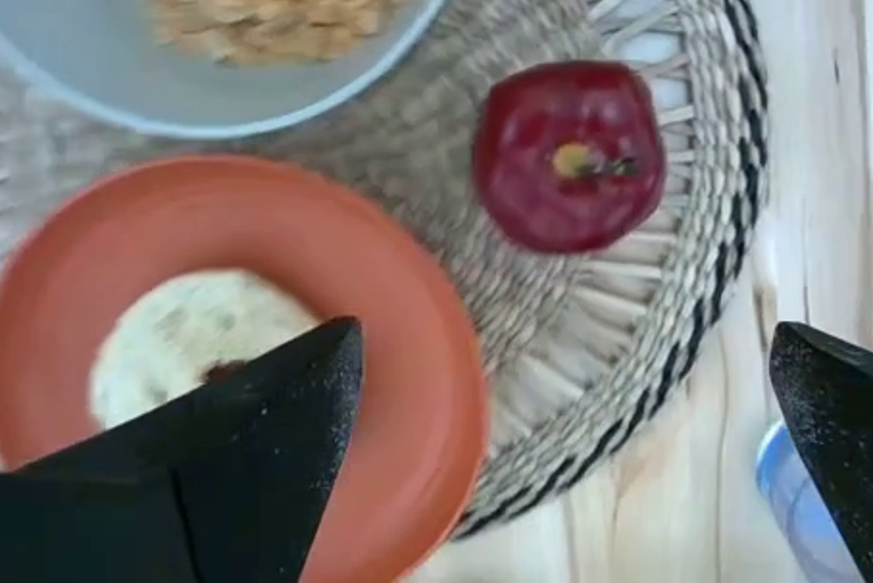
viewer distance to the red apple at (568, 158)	18.1 cm
